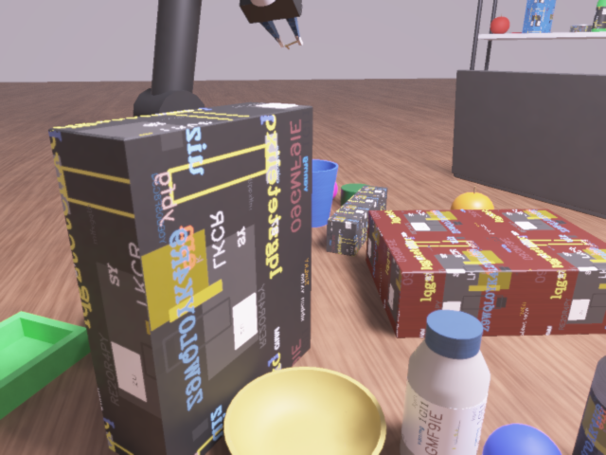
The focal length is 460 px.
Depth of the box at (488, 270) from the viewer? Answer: 38.9 cm
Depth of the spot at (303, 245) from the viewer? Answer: 34.8 cm
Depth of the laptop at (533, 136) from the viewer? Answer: 77.3 cm
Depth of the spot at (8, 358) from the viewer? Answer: 37.5 cm
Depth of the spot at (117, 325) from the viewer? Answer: 24.2 cm
